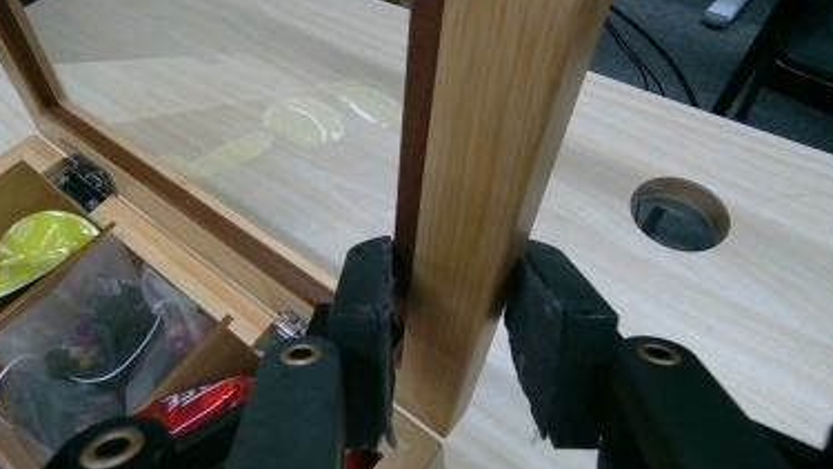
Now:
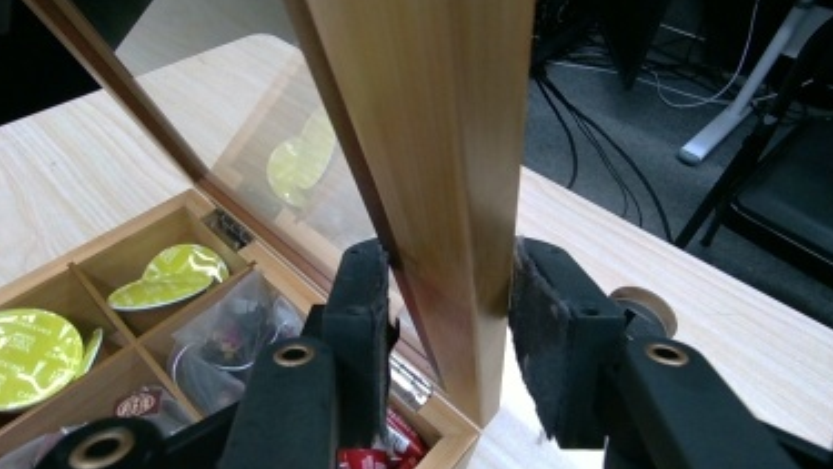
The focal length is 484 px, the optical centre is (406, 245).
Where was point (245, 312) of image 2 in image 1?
[107, 297]
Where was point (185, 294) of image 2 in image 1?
[16, 285]
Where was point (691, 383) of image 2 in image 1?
on the gripper
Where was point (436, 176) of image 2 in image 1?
moved
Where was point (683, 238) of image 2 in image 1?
[719, 111]
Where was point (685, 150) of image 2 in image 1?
[711, 11]
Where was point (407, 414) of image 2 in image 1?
hidden
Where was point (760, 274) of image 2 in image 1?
[808, 142]
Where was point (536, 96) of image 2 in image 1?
out of view
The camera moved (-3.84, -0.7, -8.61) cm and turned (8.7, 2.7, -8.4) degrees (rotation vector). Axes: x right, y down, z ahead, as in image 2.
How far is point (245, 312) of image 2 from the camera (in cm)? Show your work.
Match in image 1: (107, 297)
Lens distortion: small
With the camera's turn undone = (107, 297) rotated by (-8.7, -2.7, 8.4) degrees = (57, 327)
Disparity in x = 57 - 245 = -188 px
Pixels from centre = 57 - 406 = -349 px
Depth = (focal length * move right - pixels from centre * move ahead) / disparity = (484 * (-3.84) - (-349) * (-8.61)) / (-188) = (-1858.56 - 3004.89) / (-188) = -4863.45 / (-188) = 25.9 cm
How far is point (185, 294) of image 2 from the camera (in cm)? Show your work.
Match in image 1: (16, 285)
Lens distortion: small
With the camera's turn undone = (16, 285) rotated by (-8.7, -2.7, 8.4) degrees = (-37, 300)
Disparity in x = -37 - 185 = -222 px
Pixels from centre = -37 - 406 = -443 px
Depth = (focal length * move right - pixels from centre * move ahead) / disparity = (484 * (-3.84) - (-443) * (-8.61)) / (-222) = (-1858.56 - 3814.23) / (-222) = -5672.79 / (-222) = 25.6 cm
